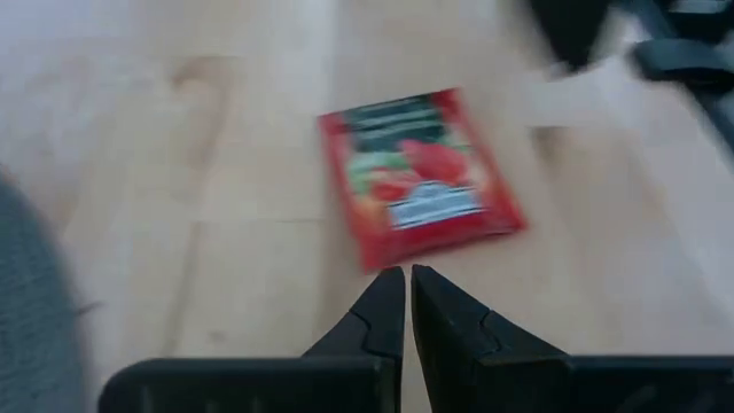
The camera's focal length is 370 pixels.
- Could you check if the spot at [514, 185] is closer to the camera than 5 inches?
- No.
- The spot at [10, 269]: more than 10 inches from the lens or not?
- No.
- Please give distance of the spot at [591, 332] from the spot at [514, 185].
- About 2.5 inches.
